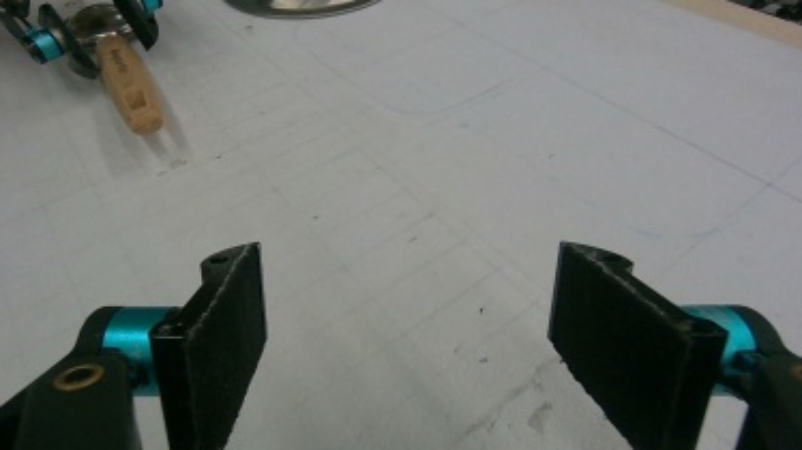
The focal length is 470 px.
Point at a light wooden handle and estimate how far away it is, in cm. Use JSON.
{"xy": [127, 82], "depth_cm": 24.2}
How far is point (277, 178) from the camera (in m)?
0.23
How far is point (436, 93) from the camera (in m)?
0.27
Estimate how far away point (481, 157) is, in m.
0.23
